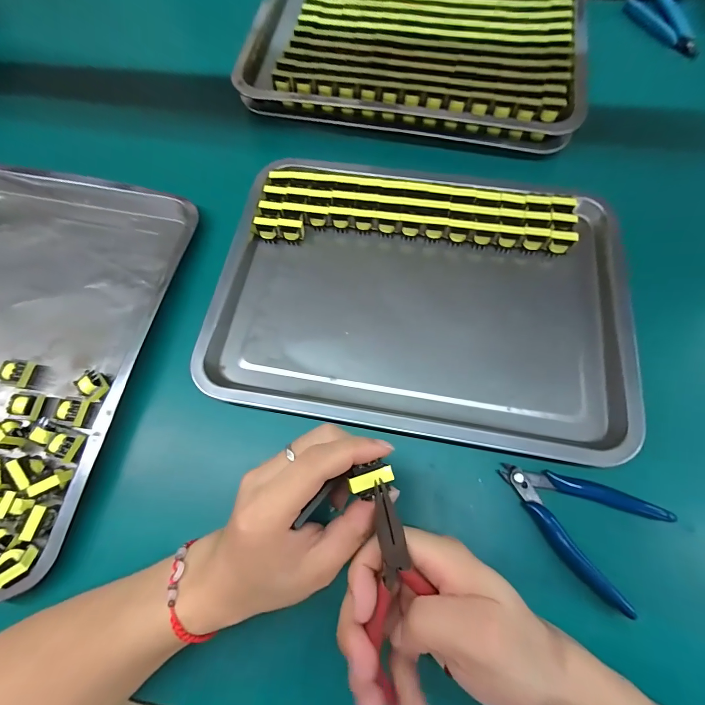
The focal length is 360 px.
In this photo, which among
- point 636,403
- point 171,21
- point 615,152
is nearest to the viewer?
point 636,403

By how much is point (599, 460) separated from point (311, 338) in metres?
0.26

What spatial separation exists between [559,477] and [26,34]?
1.01 m

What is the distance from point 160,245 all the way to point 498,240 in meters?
0.35

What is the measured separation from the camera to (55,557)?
0.27 meters

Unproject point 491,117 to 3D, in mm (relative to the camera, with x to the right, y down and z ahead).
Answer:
(153, -259, 392)

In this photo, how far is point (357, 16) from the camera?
1.412 feet

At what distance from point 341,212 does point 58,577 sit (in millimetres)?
391

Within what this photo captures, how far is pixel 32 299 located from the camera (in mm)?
371

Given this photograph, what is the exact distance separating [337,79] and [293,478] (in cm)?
42.6

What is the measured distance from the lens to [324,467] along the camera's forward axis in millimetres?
187

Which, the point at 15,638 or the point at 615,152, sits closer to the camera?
the point at 15,638

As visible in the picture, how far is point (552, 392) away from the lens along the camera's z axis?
306mm

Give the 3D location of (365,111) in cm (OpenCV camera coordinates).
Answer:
(1.6, -28.5, 42.1)

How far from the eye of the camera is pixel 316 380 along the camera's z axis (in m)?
0.33

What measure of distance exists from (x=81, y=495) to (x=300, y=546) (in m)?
0.21

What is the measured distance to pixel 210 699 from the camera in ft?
0.79

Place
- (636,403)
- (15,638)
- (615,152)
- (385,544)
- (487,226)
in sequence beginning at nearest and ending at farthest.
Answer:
1. (385,544)
2. (15,638)
3. (636,403)
4. (487,226)
5. (615,152)

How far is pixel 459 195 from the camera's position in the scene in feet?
1.22

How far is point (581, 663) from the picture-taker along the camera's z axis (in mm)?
188

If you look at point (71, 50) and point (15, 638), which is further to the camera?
point (71, 50)

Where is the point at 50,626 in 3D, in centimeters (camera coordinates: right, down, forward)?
(-19.0, 17.2, 22.4)

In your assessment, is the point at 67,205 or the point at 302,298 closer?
the point at 302,298
